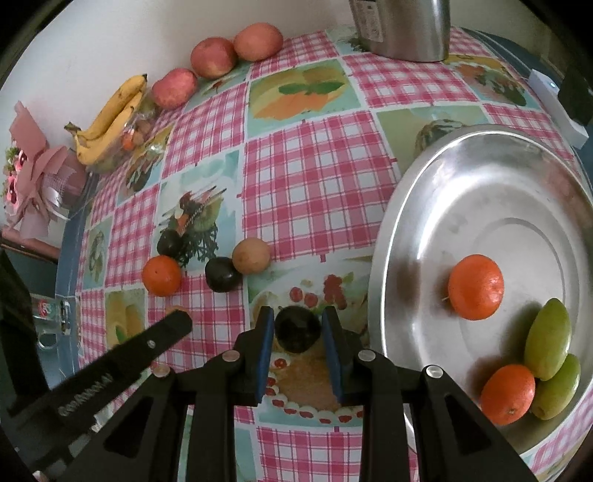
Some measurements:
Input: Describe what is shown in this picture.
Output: A black two-fingered gripper reaches over a patterned tablecloth toward a dark round fruit, with other fruit scattered on the table and in a large round metal tray.
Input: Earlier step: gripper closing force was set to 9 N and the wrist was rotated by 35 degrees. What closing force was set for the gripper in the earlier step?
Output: 9 N
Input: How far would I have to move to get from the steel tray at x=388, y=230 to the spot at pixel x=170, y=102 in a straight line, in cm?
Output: 37.2
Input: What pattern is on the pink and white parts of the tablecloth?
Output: Checked gingham
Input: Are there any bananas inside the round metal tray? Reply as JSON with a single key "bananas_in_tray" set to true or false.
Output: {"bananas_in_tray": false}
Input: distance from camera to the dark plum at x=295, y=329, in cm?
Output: 11.5
